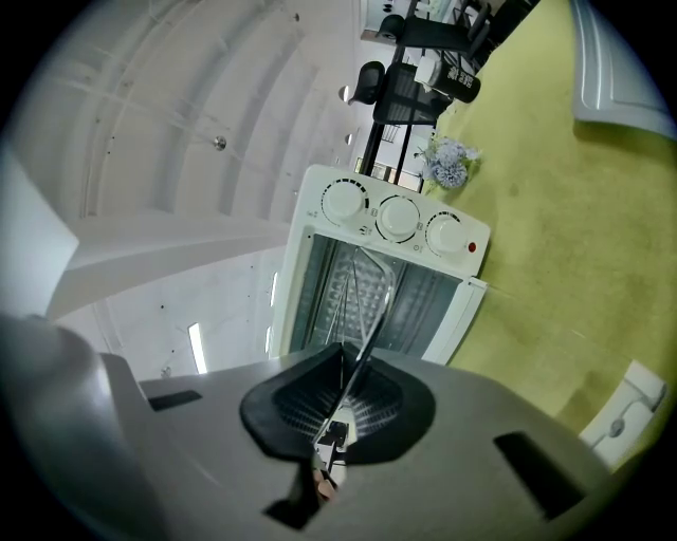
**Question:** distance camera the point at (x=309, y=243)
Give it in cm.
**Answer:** about 19.6cm

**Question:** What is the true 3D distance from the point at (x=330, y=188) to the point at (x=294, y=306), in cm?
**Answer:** about 16.0cm

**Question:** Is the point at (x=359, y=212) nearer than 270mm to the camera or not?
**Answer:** yep

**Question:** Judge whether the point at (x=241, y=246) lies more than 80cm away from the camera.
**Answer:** yep

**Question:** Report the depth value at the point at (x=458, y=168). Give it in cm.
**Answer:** about 24.9cm

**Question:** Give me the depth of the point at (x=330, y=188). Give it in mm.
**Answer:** about 171mm

